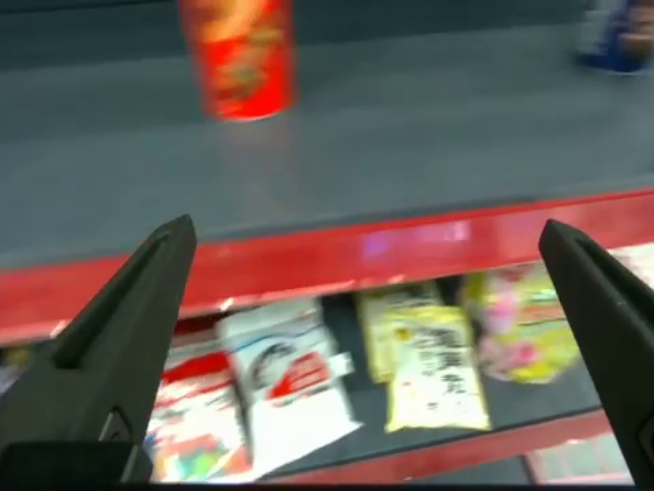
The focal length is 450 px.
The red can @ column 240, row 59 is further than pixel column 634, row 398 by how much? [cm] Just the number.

24.9

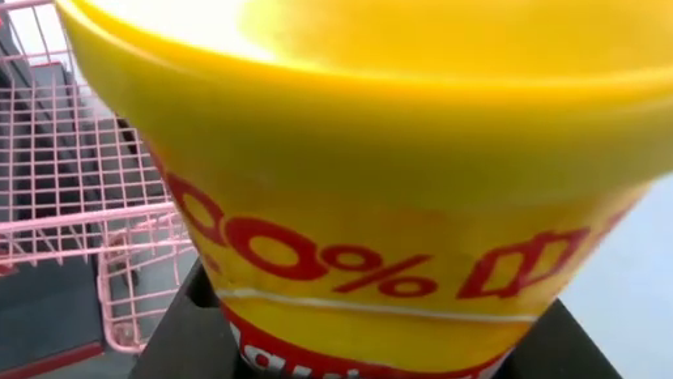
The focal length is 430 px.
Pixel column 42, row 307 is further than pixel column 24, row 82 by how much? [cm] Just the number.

30.7

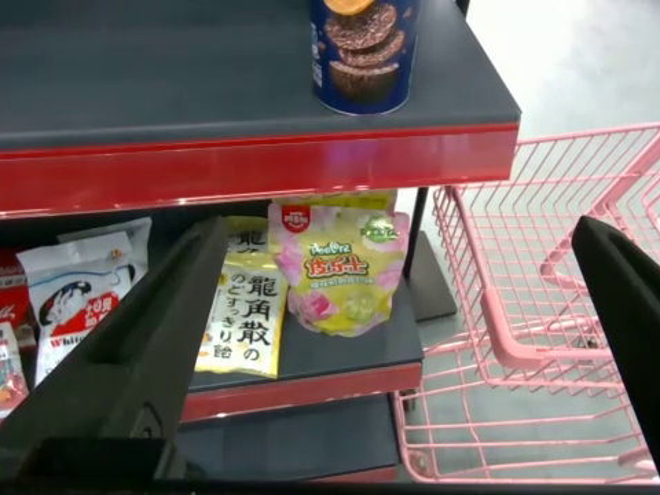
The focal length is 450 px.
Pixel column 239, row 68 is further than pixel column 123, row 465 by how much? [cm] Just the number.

26.3

